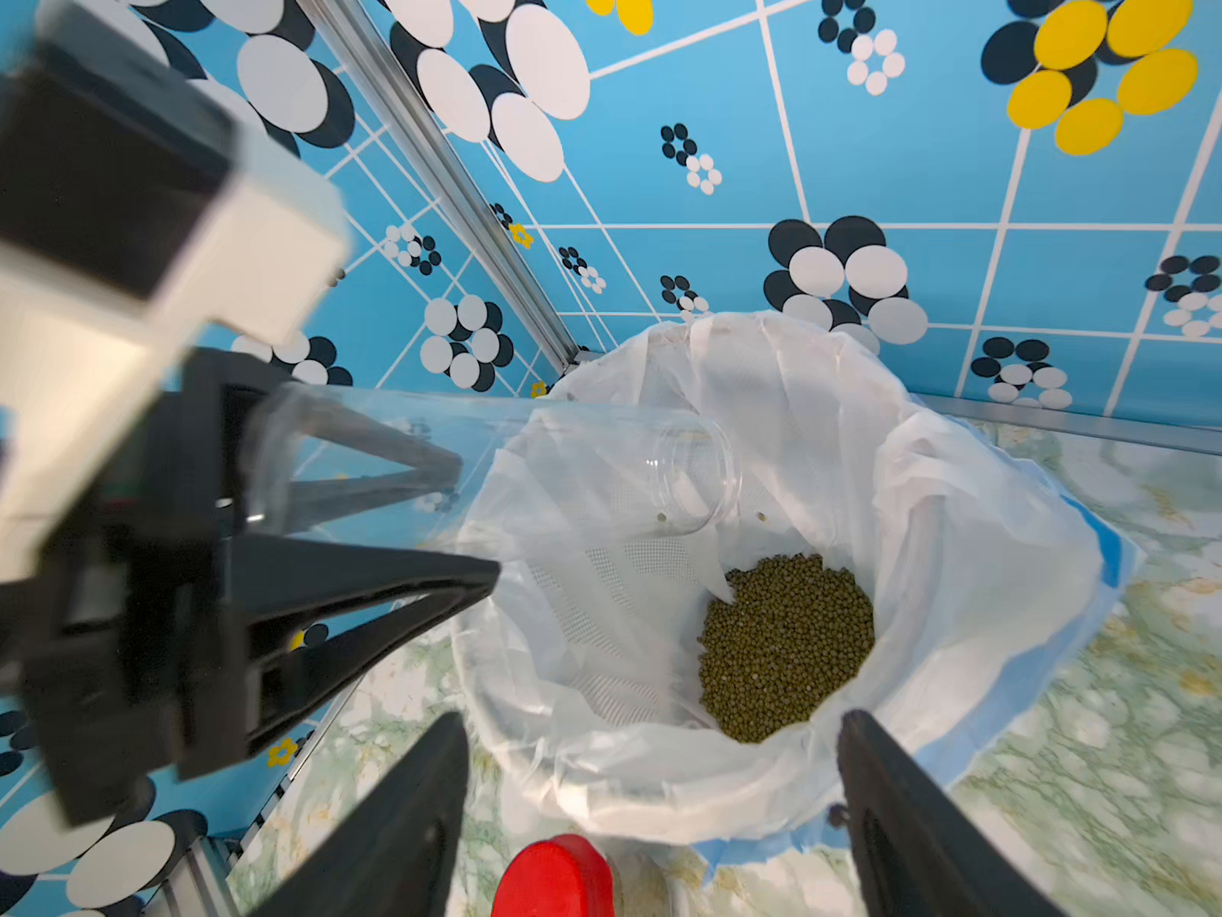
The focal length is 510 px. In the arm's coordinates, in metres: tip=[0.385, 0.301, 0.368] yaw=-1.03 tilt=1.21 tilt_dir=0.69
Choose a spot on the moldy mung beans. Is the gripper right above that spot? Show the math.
Moldy mung beans: pixel (785, 644)
Where the gripper would land: (759, 826)
Offset right in the picture ≈ -0.003 m
Offset up in the picture ≈ 0.143 m
Picture right, in the arm's axes = (cos(yaw), sin(yaw)) = (cos(-1.03), sin(-1.03)) = (0.515, -0.857)
Picture up, in the arm's axes = (-sin(yaw), cos(yaw)) = (0.857, 0.515)
Move = offset right × picture right + offset up × picture up = -0.003 × (0.515, -0.857) + 0.143 × (0.857, 0.515) = (0.121, 0.076) m
New position = tip + move = (0.385, 0.301) + (0.121, 0.076) = (0.506, 0.377) m
Length of the move = √(0.121² + 0.076²) = 0.143 m
Lined up (within 0.02 m)? 0.143 ≥ 0.02, so no
